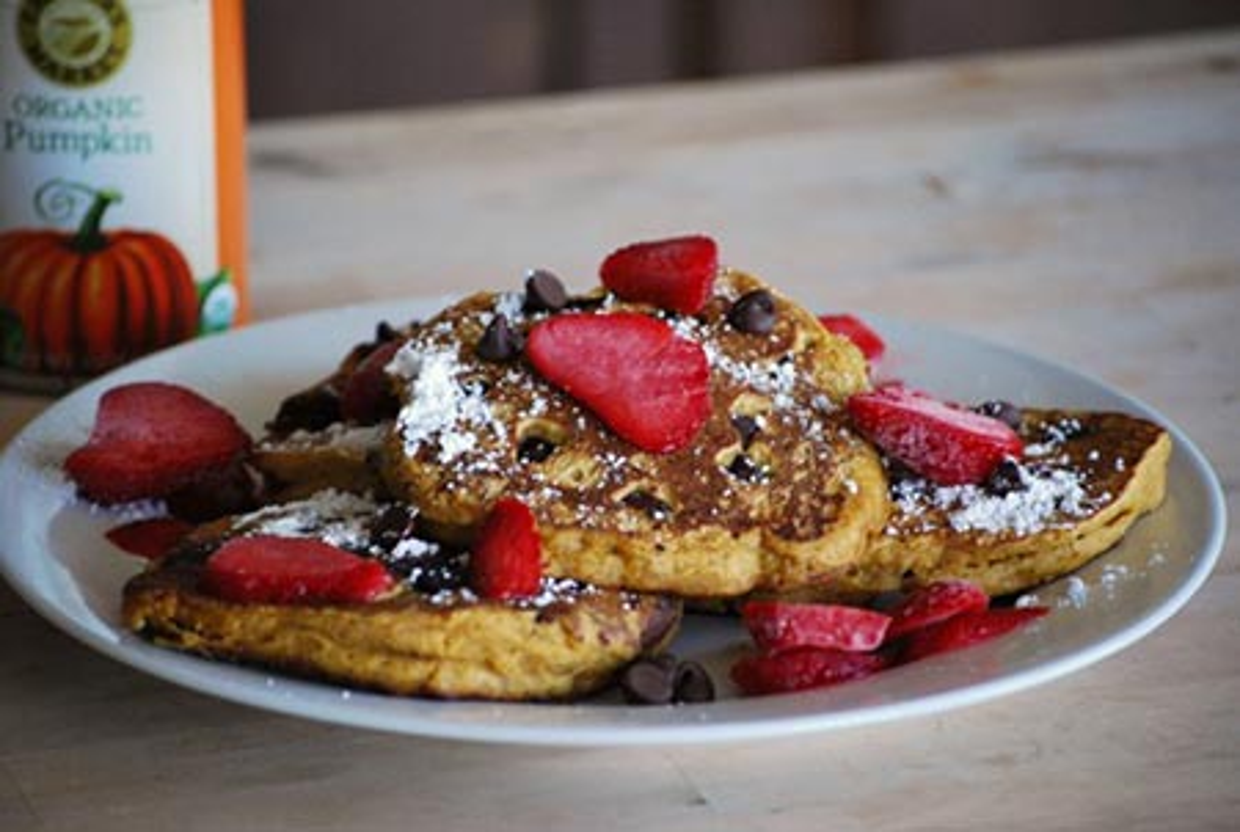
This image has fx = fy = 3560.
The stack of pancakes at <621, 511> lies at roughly 26.9in from the camera.
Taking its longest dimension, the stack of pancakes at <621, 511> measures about 8.0in.
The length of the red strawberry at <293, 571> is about 1.4in.
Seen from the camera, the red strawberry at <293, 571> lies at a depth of 26.1in.
